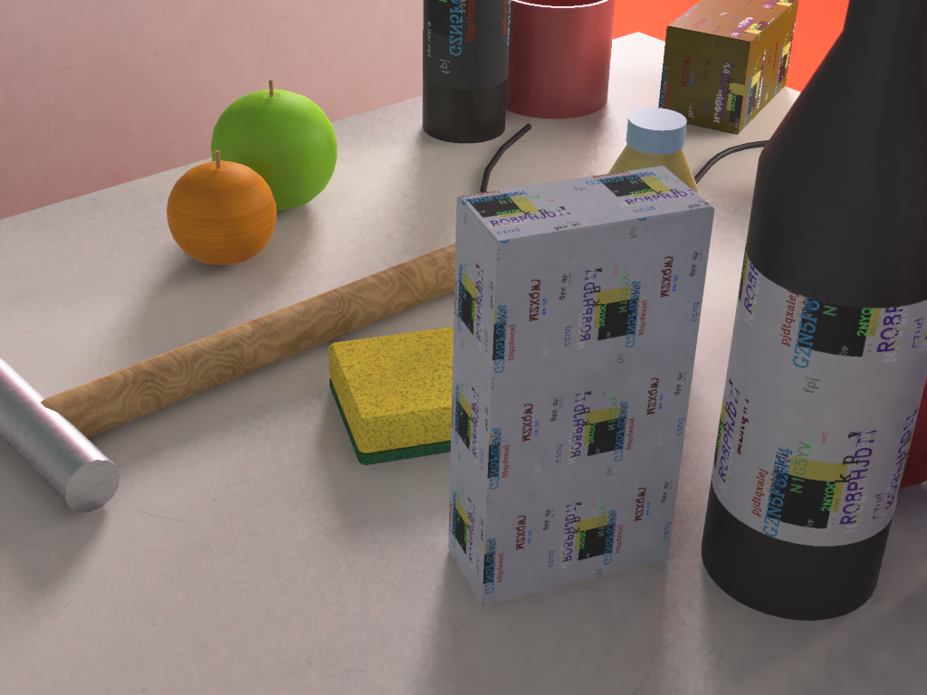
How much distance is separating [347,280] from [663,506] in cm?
29.0

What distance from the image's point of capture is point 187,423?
687 mm

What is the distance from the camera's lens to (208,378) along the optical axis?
0.697 m

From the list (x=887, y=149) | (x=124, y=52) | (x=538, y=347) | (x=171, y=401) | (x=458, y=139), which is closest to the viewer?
(x=887, y=149)

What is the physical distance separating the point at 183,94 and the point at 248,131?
350 mm

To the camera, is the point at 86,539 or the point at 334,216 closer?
the point at 86,539

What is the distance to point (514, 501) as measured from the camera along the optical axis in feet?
1.823

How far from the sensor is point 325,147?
33.77 inches

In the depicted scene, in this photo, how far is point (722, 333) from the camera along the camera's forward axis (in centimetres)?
77.1

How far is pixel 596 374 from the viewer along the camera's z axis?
21.15 inches

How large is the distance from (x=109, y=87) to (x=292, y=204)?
0.327 m

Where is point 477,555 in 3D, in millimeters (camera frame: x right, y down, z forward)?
(6, 85, 573)

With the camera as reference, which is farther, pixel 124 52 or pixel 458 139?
pixel 124 52

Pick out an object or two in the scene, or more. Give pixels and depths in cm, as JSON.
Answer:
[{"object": "mug", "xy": [559, 57], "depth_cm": 99.9}]

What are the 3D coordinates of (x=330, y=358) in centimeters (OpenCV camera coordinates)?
(-6.7, 0.6, 70.0)

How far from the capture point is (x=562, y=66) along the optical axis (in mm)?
1003

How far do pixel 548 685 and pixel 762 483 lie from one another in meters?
0.116

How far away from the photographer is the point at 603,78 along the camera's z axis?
1030 mm
